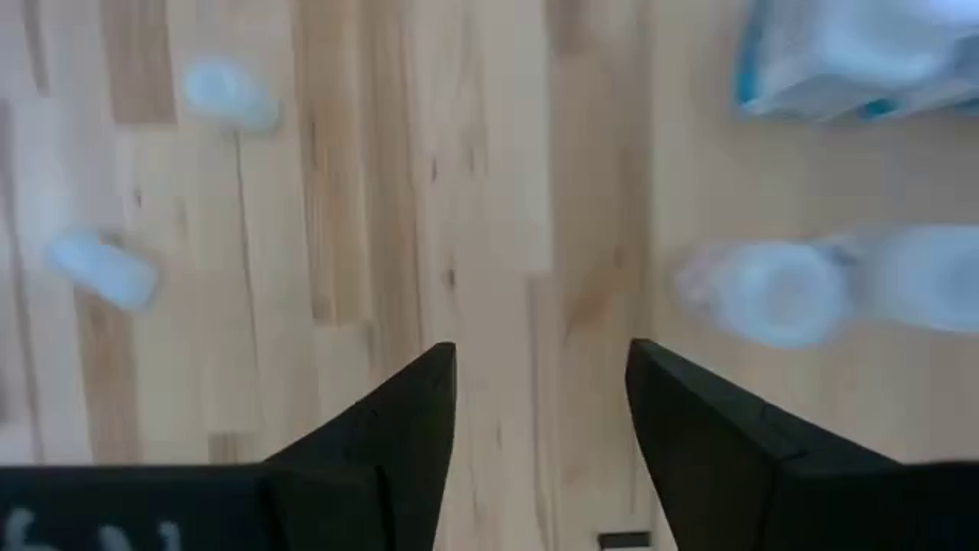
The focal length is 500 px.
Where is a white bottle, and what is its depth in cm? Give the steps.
Position in the image: (103, 268)
Edges: (90, 289), (114, 247)
Size in pixels = sqrt((114 - 90)^2 + (289 - 247)^2) = 48 px
Actual size: about 3.2 cm
Depth = focal length * actual size / size in pixels = 500 * 3.2 / 48 = 33.3 cm
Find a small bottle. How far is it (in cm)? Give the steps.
Position in the image: (225, 94)
Edges: (186, 75), (279, 114)
Size in pixels = sqrt((279 - 186)^2 + (114 - 75)^2) = 101 px
Actual size: about 6.0 cm
Depth = focal length * actual size / size in pixels = 500 * 6.0 / 101 = 29.7 cm
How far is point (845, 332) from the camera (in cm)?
20.4
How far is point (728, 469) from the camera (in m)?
0.066
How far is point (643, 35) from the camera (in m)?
0.339
